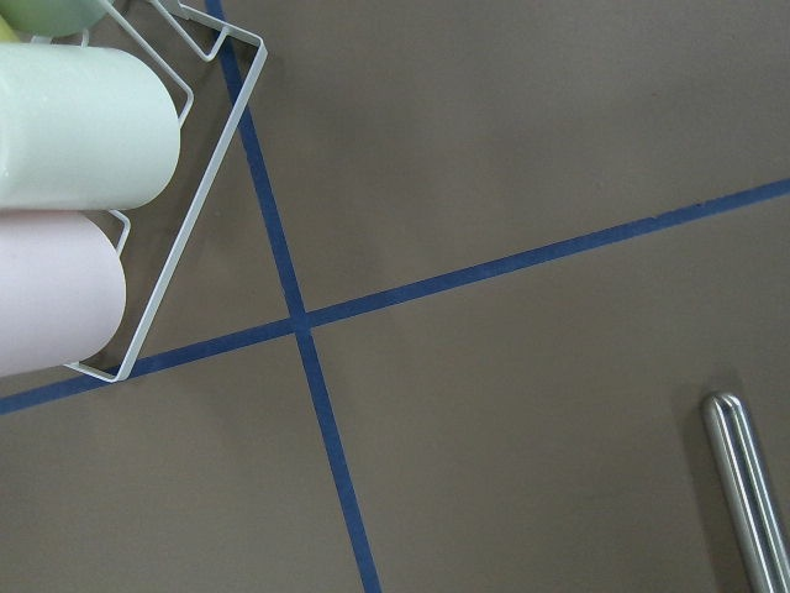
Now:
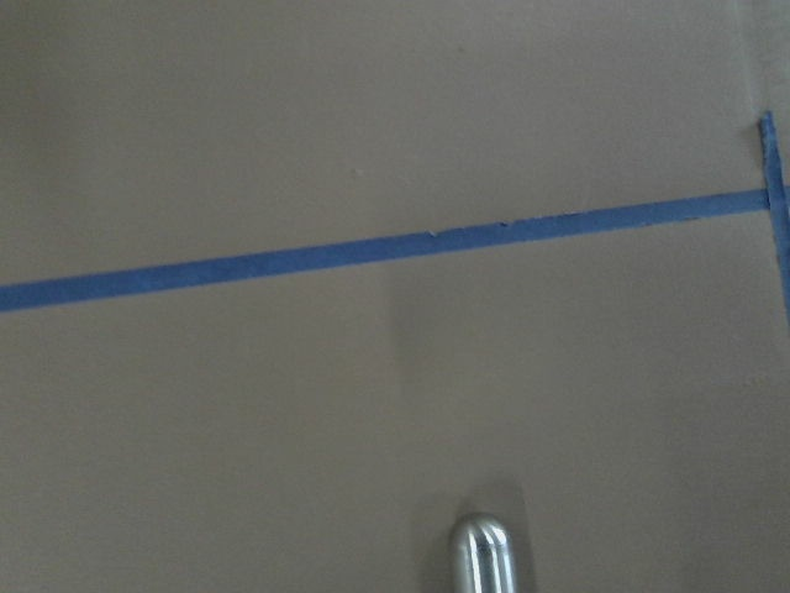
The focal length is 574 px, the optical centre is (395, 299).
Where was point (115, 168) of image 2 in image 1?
[457, 207]
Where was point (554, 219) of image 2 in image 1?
[733, 195]
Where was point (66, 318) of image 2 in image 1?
[444, 300]
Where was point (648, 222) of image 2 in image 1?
out of view
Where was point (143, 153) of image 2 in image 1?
[472, 196]
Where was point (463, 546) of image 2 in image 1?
[712, 409]
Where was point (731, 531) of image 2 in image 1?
out of view
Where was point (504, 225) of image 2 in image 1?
[699, 204]
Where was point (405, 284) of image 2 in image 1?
[642, 252]
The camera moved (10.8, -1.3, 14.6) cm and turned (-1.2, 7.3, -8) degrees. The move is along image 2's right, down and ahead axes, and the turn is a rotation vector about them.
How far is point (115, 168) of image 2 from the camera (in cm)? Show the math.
In image 1: (457, 207)
Lens distortion: small
Corrected for the turn = (457, 207) rotated by (1.2, -7.3, 8) degrees = (397, 200)
Disparity in x = 397 - 115 = 282 px
Pixels from centre = 397 - 395 = 2 px
Depth = (focal length * move right - pixels from centre * move ahead) / disparity = (574 * 10.8 - 2 * 14.6) / 282 = (6199.2 - 29.2) / 282 = 6170 / 282 = 21.9 cm
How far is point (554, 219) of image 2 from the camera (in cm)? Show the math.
In image 1: (733, 195)
Lens distortion: small
Corrected for the turn = (733, 195) rotated by (1.2, -7.3, 8) degrees = (653, 230)
Disparity in x = 653 - 554 = 99 px
Pixels from centre = 653 - 395 = 258 px
Depth = (focal length * move right - pixels from centre * move ahead) / disparity = (574 * 10.8 - 258 * 14.6) / 99 = (6199.2 - 3766.8) / 99 = 2432.4 / 99 = 24.6 cm
